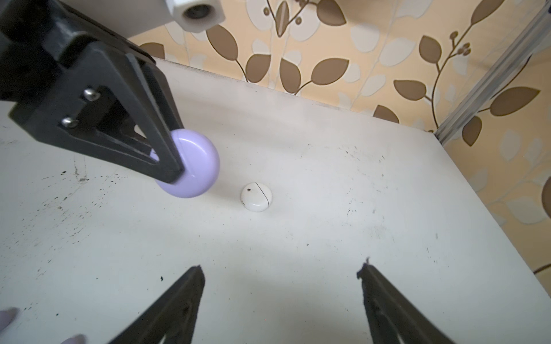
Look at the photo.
<question>will need to grip the white case at column 256, row 197, how wide is it
A rough figure will do.</question>
<answer>5 centimetres</answer>
<question>Depth check: which is nearer the camera, the white case at column 256, row 197 or the lavender case at column 196, row 166?</question>
<answer>The lavender case</answer>
